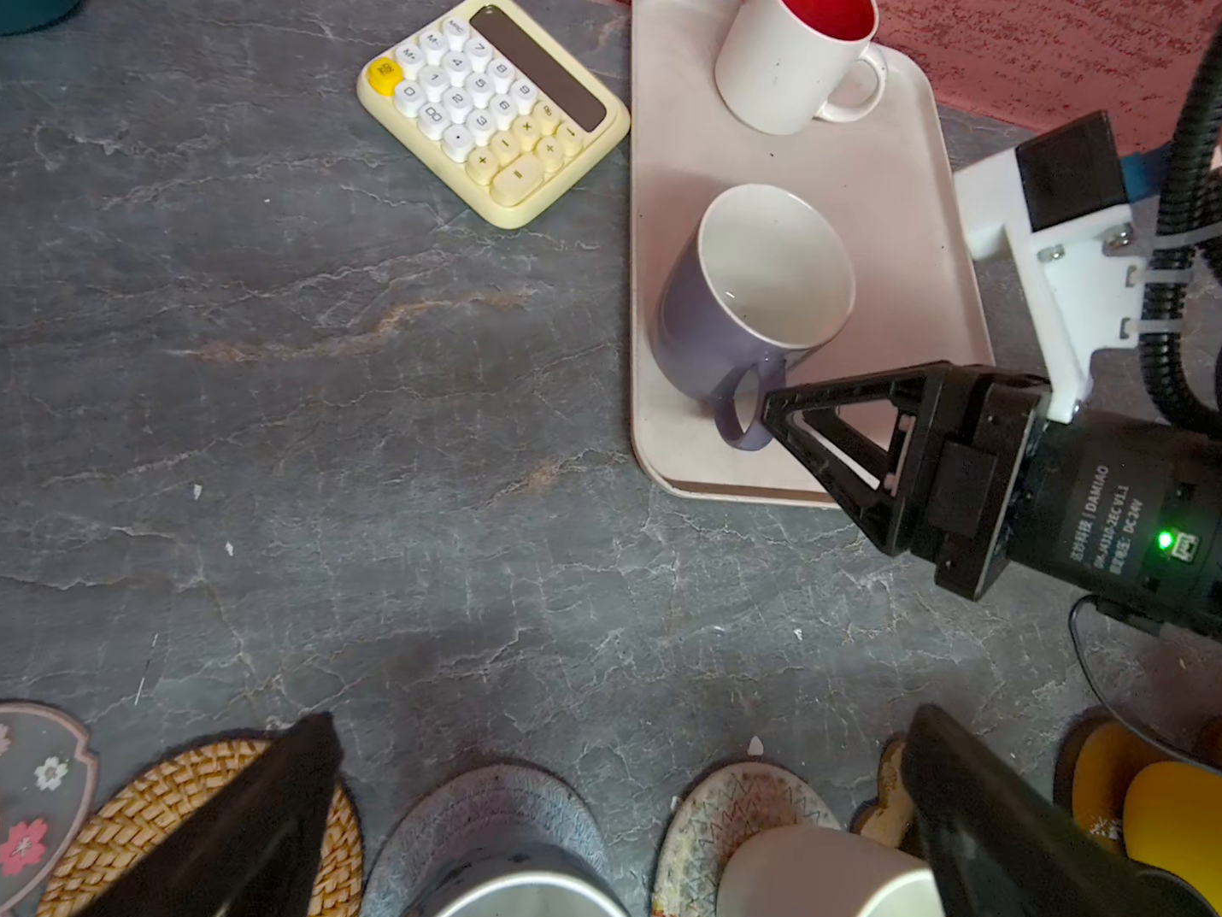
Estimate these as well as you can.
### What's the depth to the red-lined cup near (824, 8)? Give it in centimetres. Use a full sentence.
The camera is separated from the red-lined cup near (824, 8) by 40.7 centimeters.

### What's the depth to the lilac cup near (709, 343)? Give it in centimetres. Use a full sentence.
The camera is separated from the lilac cup near (709, 343) by 28.9 centimeters.

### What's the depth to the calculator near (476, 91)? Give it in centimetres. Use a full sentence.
The camera is separated from the calculator near (476, 91) by 34.8 centimeters.

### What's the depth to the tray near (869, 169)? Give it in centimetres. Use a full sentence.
The camera is separated from the tray near (869, 169) by 45.7 centimeters.

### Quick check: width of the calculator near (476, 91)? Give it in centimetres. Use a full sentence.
The calculator near (476, 91) is approximately 12.5 centimeters in width.

